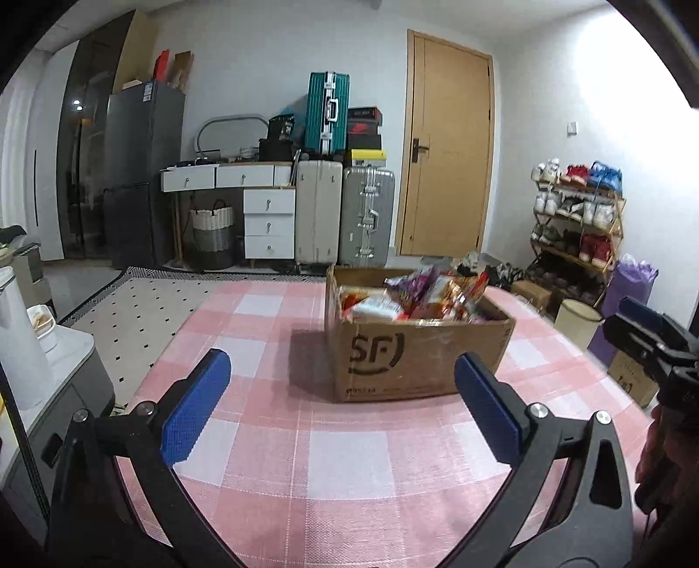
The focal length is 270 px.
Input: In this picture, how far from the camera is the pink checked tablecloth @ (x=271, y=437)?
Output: approximately 30 centimetres
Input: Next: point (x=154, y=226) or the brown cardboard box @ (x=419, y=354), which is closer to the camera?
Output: the brown cardboard box @ (x=419, y=354)
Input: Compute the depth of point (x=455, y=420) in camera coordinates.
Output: approximately 33 centimetres
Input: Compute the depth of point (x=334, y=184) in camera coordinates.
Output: approximately 217 centimetres
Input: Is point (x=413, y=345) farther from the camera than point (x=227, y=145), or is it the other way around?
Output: point (x=227, y=145)
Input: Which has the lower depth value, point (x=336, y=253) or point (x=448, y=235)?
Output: point (x=336, y=253)
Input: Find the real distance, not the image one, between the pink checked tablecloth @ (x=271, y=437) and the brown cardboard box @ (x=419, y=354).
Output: approximately 23 centimetres
